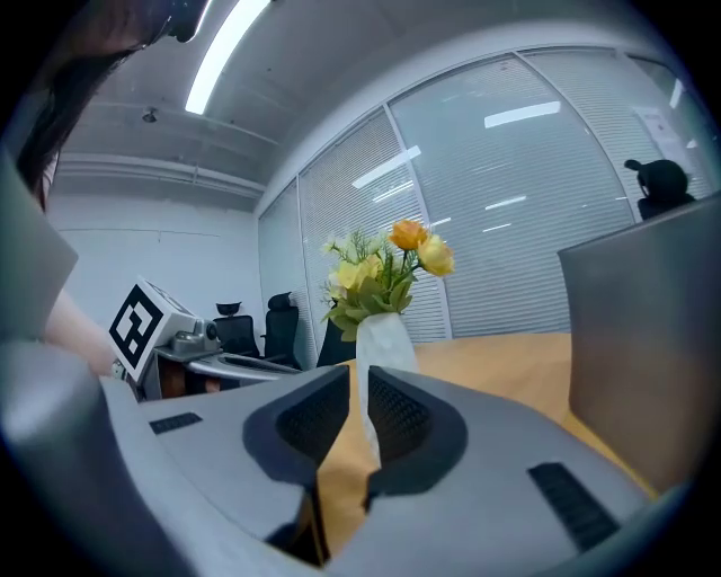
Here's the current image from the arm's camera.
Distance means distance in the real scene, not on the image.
line length the spot at <257, 251> to the spot at <322, 186> - 1516 millimetres.
the spot at <355, 206>/the spot at <417, 287> closer to camera - The spot at <417, 287>.
camera-to-spot at <357, 323> distance - 181 millimetres.
camera range to the spot at <257, 251> - 2195 millimetres.
less depth (the spot at <322, 186> vs the spot at <354, 191>) - The spot at <354, 191>.
range to the spot at <237, 254> - 2008 millimetres.
